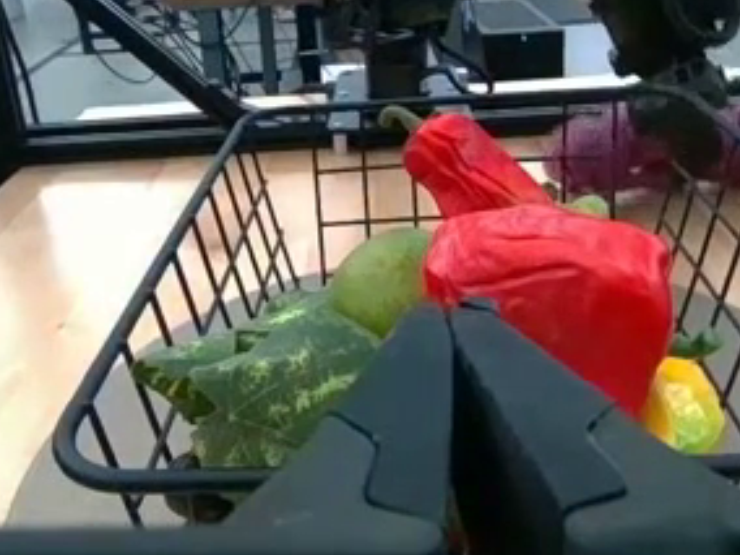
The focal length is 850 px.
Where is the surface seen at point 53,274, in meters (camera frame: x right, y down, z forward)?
(-0.209, -0.003, 0.557)

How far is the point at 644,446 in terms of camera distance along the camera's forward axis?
69mm

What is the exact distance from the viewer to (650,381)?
0.867 feet

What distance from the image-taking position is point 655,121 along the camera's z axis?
52.6 cm

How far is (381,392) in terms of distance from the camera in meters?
0.080

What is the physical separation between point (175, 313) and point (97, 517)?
6.41 inches

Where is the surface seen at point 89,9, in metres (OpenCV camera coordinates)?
(-0.243, -0.233, 0.711)

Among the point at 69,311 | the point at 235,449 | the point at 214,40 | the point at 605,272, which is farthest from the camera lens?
the point at 214,40

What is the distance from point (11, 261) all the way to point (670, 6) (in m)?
0.461

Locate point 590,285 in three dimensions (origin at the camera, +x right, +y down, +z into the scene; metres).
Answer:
(0.066, 0.002, 0.253)

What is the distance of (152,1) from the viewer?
6.292ft

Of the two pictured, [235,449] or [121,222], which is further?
[121,222]

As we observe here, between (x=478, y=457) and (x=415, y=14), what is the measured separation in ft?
2.143

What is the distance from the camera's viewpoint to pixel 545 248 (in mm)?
261

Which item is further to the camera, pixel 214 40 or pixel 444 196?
pixel 214 40

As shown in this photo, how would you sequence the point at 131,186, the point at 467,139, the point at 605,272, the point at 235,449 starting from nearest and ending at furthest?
the point at 235,449
the point at 605,272
the point at 467,139
the point at 131,186

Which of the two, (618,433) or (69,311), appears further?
(69,311)

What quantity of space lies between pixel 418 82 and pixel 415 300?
426 millimetres

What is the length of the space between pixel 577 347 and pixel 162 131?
584 millimetres

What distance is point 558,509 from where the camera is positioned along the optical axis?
63mm

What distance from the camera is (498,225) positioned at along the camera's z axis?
0.273m

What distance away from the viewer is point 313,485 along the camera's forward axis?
63 millimetres
